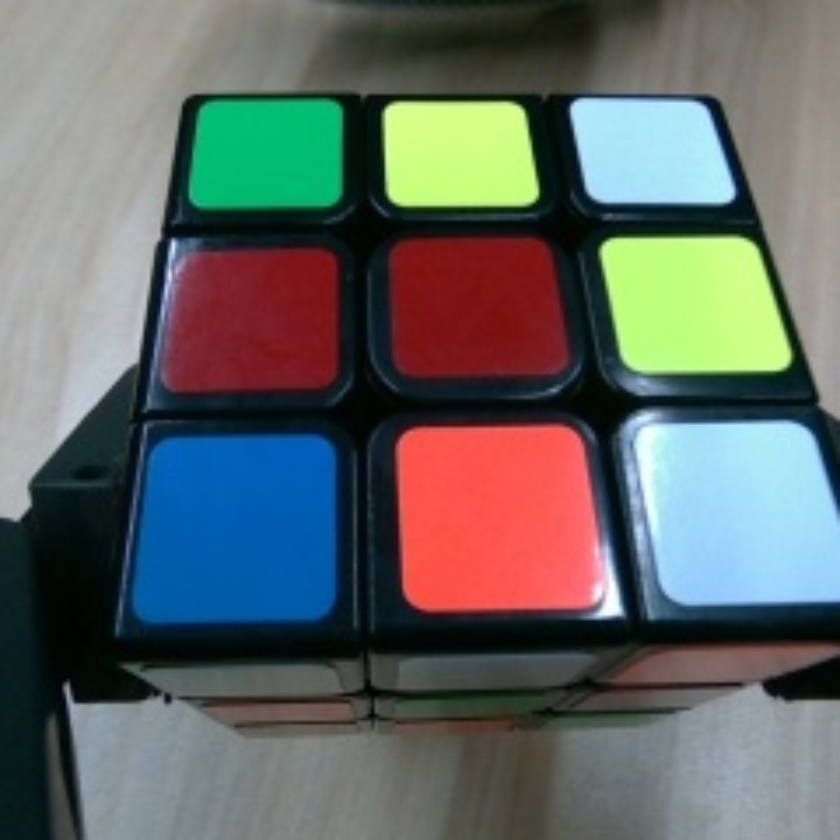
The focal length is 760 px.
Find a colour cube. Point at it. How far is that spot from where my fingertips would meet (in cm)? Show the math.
Where the fingertips would meet: pixel (422, 387), depth ≈ 10.8 cm
Colour cube: pixel (488, 516), depth ≈ 6.1 cm
Forward = object depth - fingertip depth = 6.1 - 10.8 = -4.7 cm
Right of the fingertips ≈ 0.3 cm
Down from the fingertips ≈ 1.2 cm
Distance = sqrt(forward^2 + right^2 + down^2) = sqrt((-4.7)^2 + 0.3^2 + 1.2^2) = 4.9 cm
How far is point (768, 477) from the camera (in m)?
0.063
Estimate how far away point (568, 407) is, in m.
0.068
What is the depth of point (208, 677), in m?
0.062
